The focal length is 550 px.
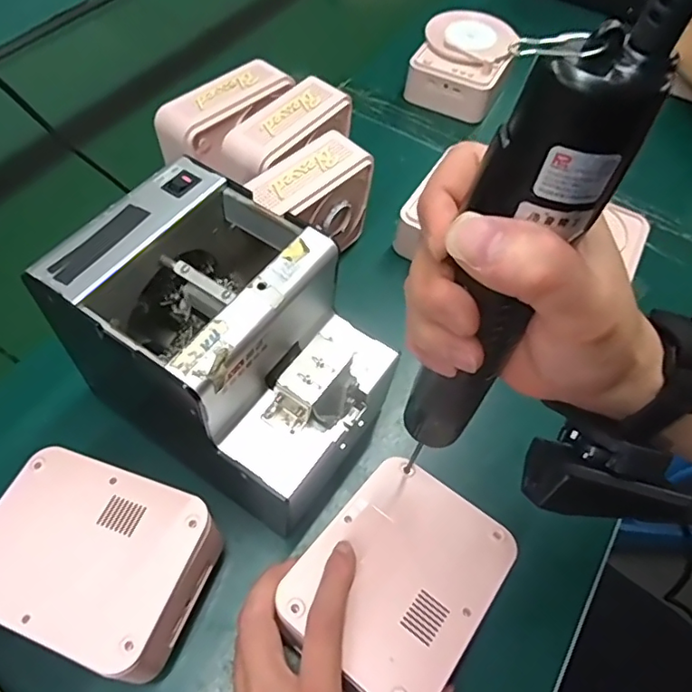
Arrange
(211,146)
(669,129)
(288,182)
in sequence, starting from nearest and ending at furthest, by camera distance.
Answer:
(288,182)
(211,146)
(669,129)

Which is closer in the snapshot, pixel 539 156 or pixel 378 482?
pixel 539 156

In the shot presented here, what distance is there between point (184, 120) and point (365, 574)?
371mm

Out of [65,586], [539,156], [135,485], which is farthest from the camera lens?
[135,485]

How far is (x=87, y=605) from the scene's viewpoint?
0.282 m

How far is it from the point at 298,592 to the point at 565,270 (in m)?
0.221

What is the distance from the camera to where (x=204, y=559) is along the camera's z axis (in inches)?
12.59

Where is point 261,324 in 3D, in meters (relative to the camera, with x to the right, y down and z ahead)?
(-0.045, -0.011, 0.288)

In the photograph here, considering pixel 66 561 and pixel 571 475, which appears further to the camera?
pixel 66 561

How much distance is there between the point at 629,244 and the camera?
0.505 m

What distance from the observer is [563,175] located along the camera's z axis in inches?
6.59

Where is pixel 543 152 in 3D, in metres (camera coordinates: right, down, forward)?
(0.057, -0.056, 0.166)

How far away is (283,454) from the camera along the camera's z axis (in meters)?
0.318

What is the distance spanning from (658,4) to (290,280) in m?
0.198

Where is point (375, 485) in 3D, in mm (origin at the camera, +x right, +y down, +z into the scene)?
(18, 89, 344)

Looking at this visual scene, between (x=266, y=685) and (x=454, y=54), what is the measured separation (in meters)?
0.621

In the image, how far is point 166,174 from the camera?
335mm

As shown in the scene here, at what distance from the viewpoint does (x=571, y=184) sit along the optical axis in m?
0.169

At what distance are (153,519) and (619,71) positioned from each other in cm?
29.7

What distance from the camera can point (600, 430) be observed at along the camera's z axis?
0.251m

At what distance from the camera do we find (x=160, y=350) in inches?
15.32

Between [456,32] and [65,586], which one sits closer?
[65,586]

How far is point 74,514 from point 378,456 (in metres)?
0.205
